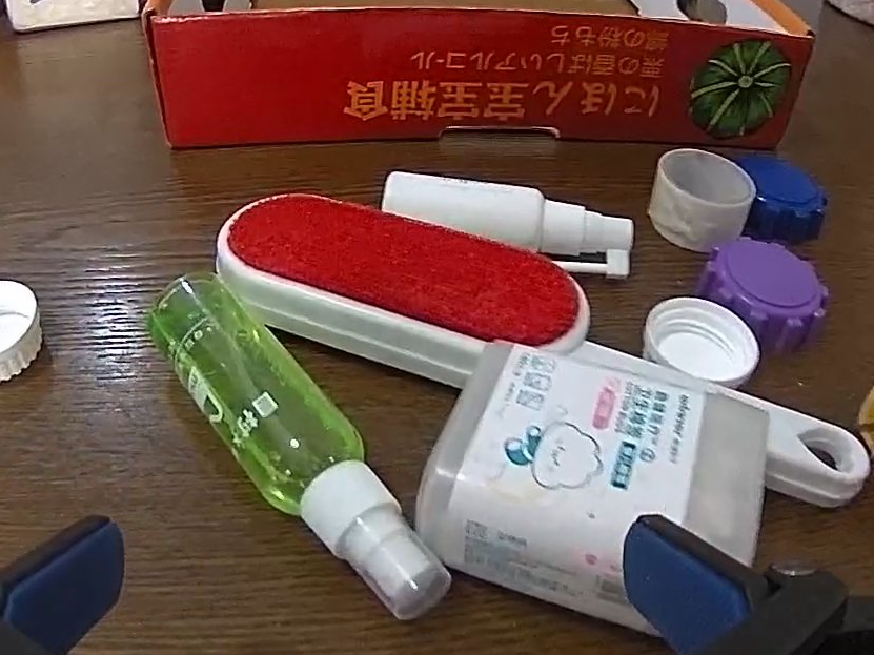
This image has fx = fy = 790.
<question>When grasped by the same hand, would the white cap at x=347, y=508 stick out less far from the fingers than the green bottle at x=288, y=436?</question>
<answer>yes</answer>
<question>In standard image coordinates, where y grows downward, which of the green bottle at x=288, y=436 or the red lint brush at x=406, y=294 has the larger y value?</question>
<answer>the green bottle</answer>
